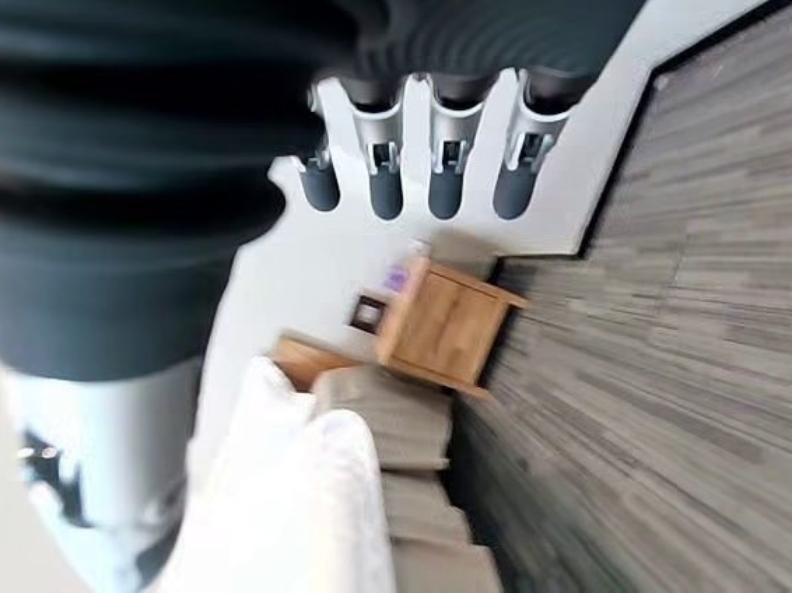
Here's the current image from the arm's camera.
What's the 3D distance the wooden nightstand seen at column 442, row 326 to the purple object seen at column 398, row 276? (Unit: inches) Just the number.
12.2
